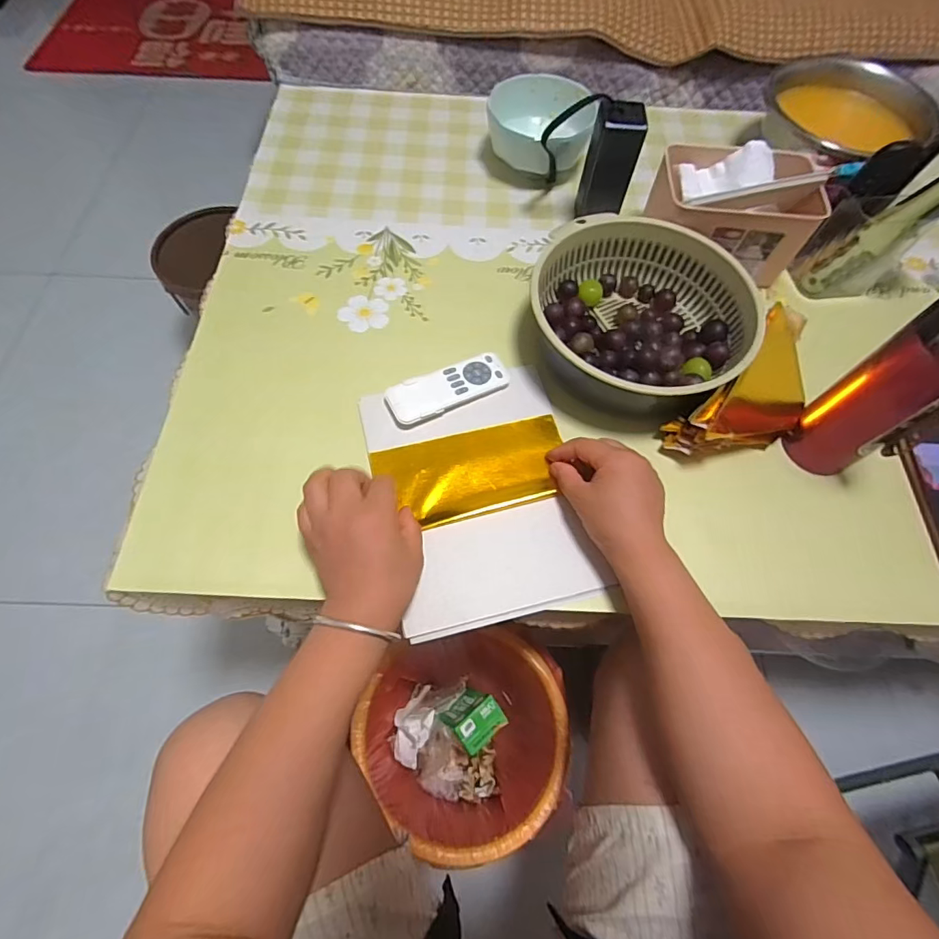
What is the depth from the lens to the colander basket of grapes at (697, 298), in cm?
51.9
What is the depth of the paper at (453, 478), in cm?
47.1
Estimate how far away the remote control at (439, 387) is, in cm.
50.1
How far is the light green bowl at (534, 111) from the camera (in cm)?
65.7
